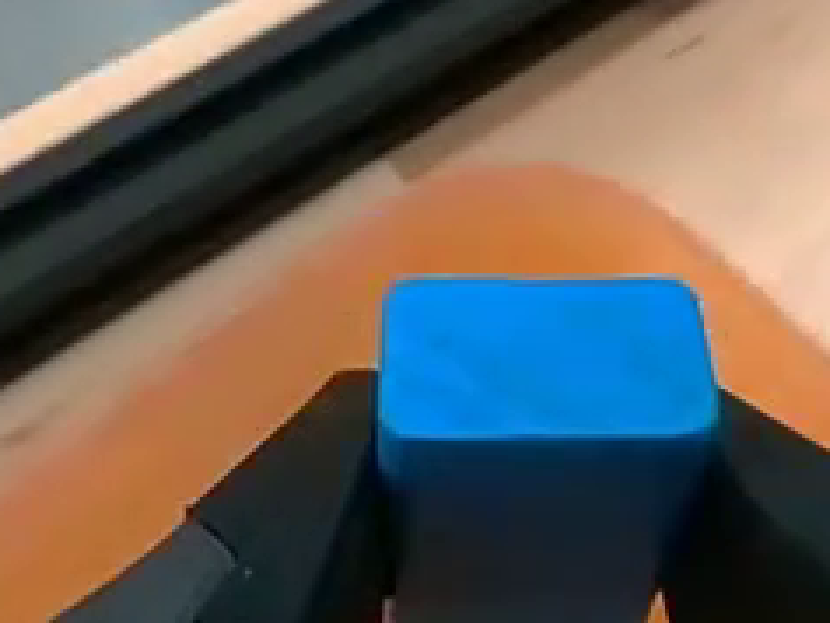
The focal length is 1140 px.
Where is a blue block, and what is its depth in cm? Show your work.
Pixel: (548, 372)
Endpoints: (397, 526), (677, 526)
Apparent size = 677 - 397 = 280 px
True size ≈ 2.2 cm
Depth = focal length × true size / apparent size = 1140 × 2.2 / 280 = 9.0 cm
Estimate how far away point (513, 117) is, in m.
0.20
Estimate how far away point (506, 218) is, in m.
0.19
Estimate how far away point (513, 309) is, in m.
0.09
